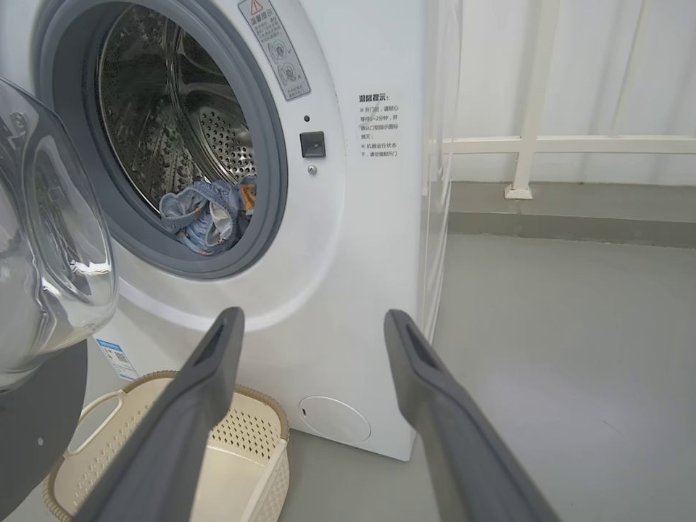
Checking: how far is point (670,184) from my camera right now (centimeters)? 115.1 cm
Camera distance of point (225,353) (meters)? 0.083 m
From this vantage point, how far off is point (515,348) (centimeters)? 73.7 cm
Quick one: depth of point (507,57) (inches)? 42.0 in
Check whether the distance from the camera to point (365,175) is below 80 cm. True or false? true
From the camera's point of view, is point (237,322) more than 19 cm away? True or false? false
